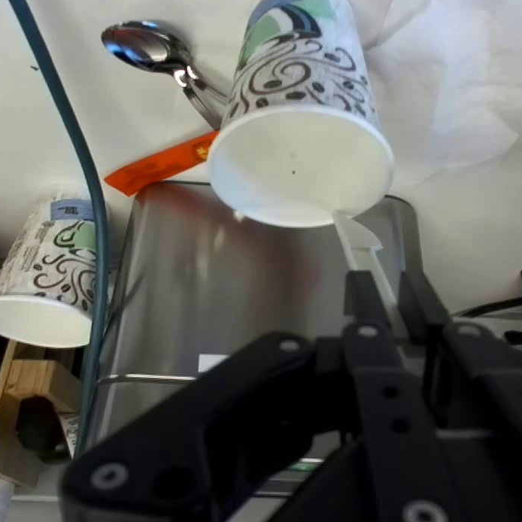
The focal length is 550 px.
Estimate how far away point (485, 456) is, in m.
0.09
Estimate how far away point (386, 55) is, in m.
0.33
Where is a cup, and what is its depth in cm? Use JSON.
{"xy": [34, 310], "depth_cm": 40.5}
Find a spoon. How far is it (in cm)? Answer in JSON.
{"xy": [141, 43], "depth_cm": 31.6}
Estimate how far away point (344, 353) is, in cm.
12.0
